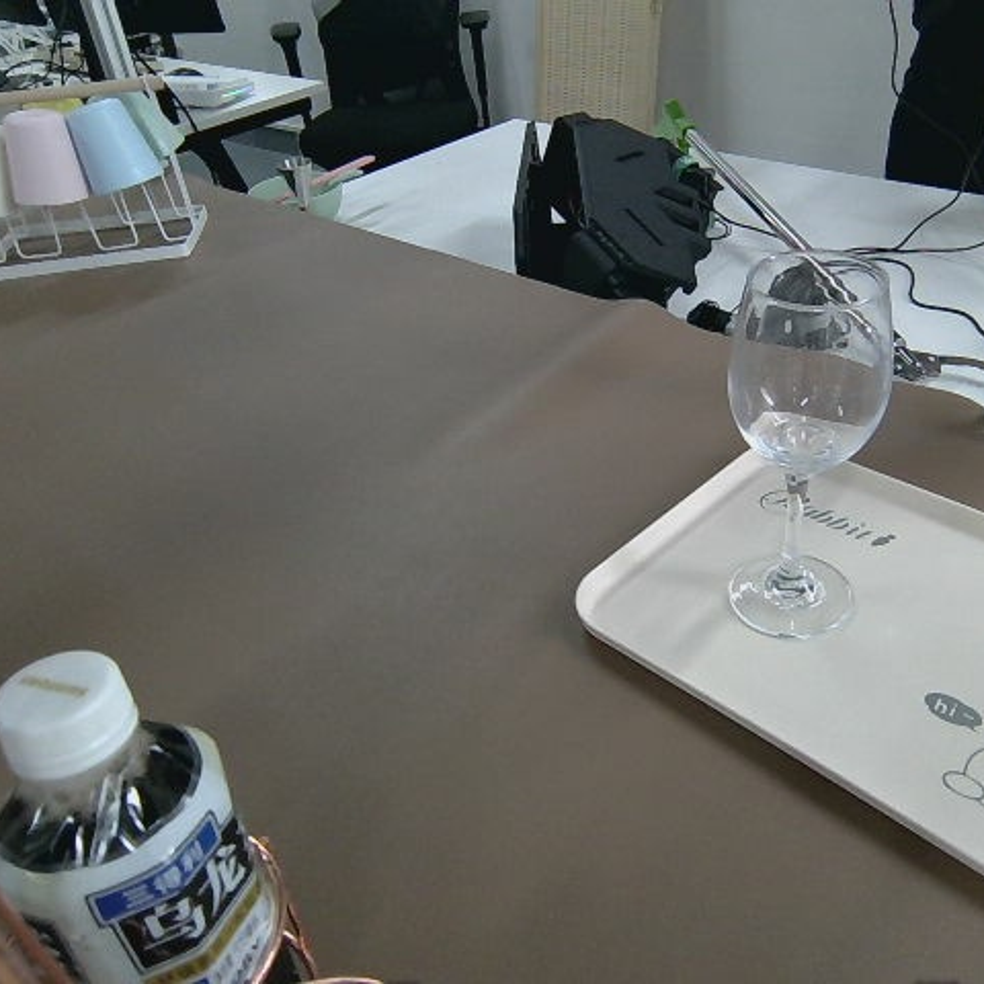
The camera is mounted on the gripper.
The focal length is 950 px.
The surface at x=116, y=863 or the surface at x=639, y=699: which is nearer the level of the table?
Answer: The surface at x=639, y=699.
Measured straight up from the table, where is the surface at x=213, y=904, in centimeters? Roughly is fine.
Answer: 14cm.
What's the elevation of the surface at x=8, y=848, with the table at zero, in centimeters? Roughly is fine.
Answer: 18cm.
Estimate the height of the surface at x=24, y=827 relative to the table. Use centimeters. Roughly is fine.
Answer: 18cm.
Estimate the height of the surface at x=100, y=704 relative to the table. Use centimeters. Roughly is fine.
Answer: 21cm.
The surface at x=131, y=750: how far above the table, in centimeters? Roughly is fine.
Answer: 19cm.
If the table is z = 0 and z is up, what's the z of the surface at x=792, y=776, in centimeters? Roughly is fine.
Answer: 0cm.
